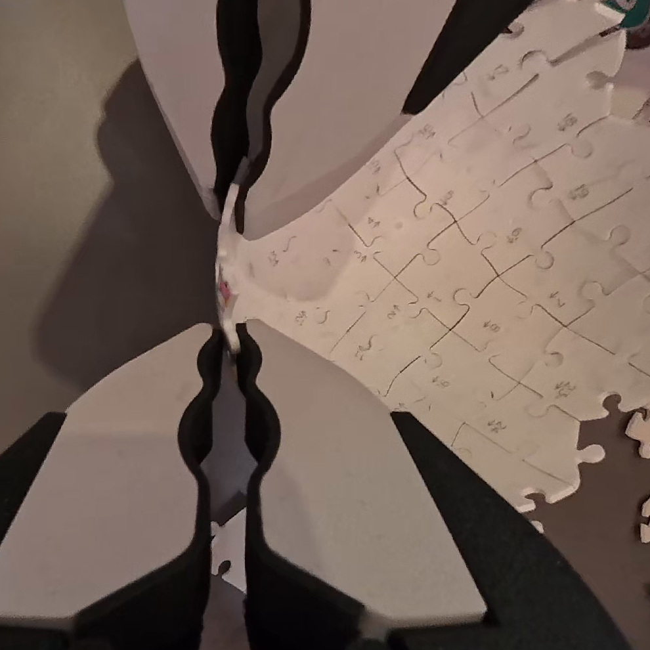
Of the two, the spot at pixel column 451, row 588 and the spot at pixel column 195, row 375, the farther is the spot at pixel column 195, row 375.
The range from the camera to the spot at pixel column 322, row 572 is 6.6 centimetres.
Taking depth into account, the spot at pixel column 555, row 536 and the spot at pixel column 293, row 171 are 20.2 centimetres apart.
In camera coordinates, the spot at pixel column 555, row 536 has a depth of 23.9 centimetres.
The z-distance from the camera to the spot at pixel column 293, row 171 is 11.8 centimetres.
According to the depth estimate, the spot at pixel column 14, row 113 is 16.3 centimetres from the camera.
